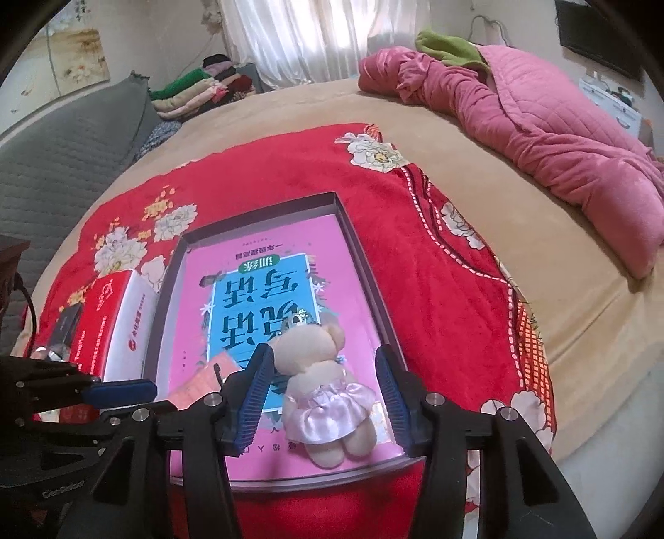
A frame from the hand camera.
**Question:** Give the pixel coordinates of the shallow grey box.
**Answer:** (332,199)

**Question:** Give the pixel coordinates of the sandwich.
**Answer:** Not in this picture

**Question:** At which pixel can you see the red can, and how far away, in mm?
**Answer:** No red can visible

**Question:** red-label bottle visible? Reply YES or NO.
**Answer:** NO

